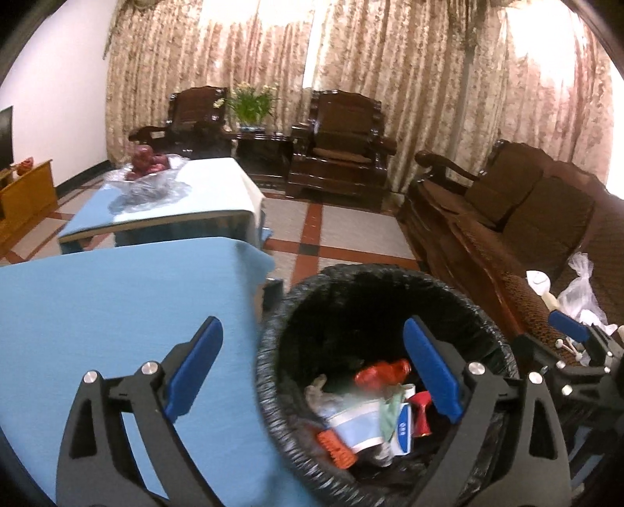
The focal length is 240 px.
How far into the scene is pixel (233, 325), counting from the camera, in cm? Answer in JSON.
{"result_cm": 27.7}
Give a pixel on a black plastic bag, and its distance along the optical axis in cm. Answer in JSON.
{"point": [269, 339], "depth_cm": 23.2}
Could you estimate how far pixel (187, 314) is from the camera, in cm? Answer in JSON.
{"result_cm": 27.6}
